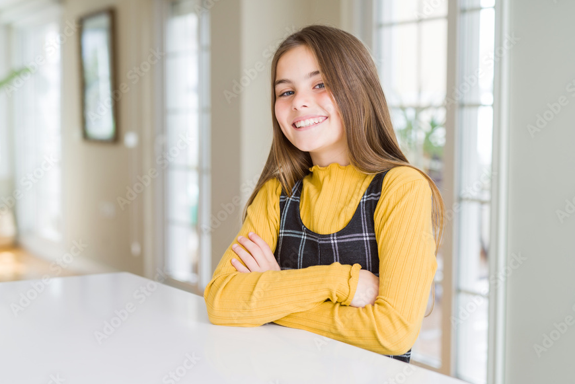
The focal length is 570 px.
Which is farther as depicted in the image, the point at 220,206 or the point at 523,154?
the point at 220,206

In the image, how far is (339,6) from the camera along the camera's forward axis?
9.32 ft

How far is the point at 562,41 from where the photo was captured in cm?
194

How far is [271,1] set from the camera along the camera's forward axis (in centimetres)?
312

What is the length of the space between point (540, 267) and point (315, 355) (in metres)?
1.58

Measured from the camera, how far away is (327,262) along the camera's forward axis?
117cm

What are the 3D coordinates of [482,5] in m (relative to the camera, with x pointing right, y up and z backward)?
(0.77, 0.74, -2.26)

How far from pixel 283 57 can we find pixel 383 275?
1.72 ft

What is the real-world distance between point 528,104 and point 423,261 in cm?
127

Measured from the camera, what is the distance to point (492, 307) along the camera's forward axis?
7.13 ft

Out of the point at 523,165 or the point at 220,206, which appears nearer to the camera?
the point at 523,165

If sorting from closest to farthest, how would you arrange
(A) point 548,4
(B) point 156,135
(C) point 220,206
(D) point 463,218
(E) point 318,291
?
1. (E) point 318,291
2. (A) point 548,4
3. (D) point 463,218
4. (C) point 220,206
5. (B) point 156,135

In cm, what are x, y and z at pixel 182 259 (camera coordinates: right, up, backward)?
(-73, -47, -399)

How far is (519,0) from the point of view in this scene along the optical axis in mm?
2074

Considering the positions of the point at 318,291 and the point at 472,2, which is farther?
the point at 472,2

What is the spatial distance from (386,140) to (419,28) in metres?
1.52

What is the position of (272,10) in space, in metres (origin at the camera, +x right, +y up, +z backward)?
(-0.08, 0.99, -3.13)

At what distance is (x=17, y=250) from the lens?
430 cm

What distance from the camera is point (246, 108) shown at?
3.09 m

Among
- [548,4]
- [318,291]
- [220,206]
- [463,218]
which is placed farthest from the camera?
[220,206]

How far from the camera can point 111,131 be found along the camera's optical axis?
4.20 m

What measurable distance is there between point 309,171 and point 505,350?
131 centimetres

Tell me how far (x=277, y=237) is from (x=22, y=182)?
140 inches
